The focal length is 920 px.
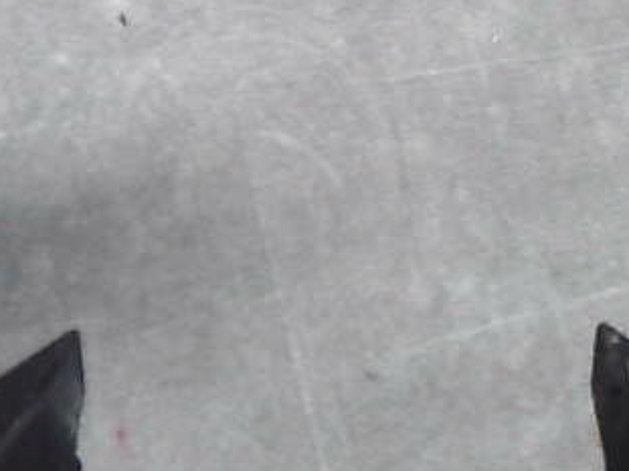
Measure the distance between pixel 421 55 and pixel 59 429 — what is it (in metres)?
0.205

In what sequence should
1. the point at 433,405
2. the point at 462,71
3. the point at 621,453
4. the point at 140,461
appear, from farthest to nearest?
the point at 462,71
the point at 433,405
the point at 140,461
the point at 621,453

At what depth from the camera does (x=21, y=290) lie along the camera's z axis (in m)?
0.239

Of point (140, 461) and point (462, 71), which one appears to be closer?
point (140, 461)

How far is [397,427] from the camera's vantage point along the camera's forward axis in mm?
266

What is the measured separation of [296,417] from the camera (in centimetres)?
25.7

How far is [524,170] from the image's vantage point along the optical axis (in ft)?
0.970

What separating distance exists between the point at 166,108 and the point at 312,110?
0.044 metres

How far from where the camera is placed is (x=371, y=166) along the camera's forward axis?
0.278 metres

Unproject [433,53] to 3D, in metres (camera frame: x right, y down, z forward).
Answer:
(0.039, -0.059, 0.293)

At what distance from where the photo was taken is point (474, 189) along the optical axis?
0.288m

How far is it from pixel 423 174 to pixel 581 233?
0.058 metres

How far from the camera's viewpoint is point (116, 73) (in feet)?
0.842

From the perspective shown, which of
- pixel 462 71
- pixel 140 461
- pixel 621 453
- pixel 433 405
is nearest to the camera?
pixel 621 453

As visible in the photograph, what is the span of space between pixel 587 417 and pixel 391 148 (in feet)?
0.333

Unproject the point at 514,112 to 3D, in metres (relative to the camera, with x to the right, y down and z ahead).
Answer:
(0.066, -0.041, 0.299)

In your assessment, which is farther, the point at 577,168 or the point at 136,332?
the point at 577,168

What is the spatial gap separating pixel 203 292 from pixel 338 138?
0.204 feet

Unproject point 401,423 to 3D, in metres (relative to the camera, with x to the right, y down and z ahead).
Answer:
(0.025, 0.053, 0.266)

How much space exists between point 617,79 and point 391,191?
9.9cm

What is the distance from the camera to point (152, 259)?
0.251 meters

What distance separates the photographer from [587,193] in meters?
0.302

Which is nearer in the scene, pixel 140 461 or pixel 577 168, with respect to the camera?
pixel 140 461
